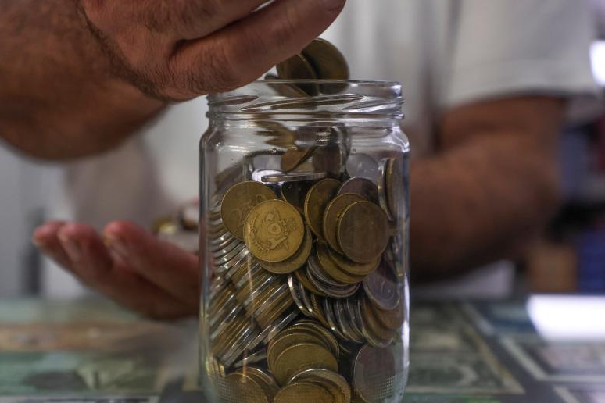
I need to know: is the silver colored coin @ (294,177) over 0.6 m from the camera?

no

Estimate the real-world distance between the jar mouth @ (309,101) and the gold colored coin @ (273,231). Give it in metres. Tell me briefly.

Straight-line distance, the jar mouth @ (309,101) to the gold colored coin @ (273,231): 0.052 m.

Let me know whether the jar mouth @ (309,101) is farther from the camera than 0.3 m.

yes

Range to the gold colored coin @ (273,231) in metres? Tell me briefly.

The distance between the lens and the gold colored coin @ (273,231) is 0.386 m.

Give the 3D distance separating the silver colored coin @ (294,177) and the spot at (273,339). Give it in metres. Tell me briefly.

distance from the silver colored coin @ (294,177) to the spot at (273,339) is roughly 0.062 m

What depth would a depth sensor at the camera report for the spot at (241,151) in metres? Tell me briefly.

The z-distance from the camera to the spot at (241,151) is 0.410 m.

